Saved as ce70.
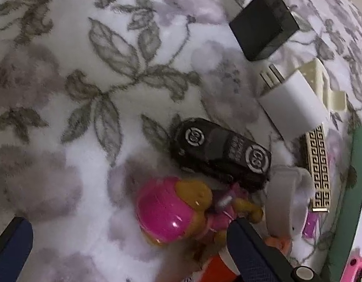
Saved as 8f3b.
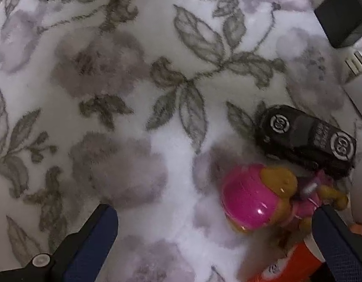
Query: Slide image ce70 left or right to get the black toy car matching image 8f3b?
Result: right
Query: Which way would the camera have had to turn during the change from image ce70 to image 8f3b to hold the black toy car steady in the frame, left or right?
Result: right
